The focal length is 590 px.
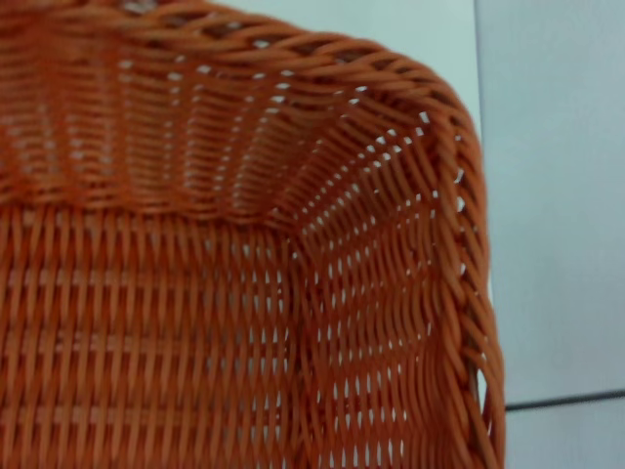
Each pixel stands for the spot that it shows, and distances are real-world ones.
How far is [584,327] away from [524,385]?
4.6 cm

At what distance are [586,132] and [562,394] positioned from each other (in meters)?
0.142

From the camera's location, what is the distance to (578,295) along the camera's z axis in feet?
1.011

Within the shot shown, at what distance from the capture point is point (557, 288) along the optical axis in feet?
1.053

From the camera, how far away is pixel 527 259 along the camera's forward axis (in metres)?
0.343

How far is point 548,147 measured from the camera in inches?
13.81

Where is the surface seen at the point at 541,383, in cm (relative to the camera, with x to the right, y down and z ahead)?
(11.7, 7.7, 31.3)

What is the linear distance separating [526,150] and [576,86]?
0.045 meters

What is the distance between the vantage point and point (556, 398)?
0.304 meters

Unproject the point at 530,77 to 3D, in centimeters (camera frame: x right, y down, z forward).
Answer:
(13.4, -10.0, 37.7)

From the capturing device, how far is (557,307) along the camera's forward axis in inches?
12.51

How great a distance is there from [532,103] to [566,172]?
0.060m

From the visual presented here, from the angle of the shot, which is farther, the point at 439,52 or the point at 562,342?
the point at 439,52

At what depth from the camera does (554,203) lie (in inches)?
13.24

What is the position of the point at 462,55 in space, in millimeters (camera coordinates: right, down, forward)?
(104, -132, 433)

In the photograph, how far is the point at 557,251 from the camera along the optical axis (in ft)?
1.073

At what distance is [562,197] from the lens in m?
0.332

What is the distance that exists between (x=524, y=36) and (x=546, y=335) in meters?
0.198

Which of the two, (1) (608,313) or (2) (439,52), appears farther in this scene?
(2) (439,52)

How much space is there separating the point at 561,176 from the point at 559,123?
33 millimetres
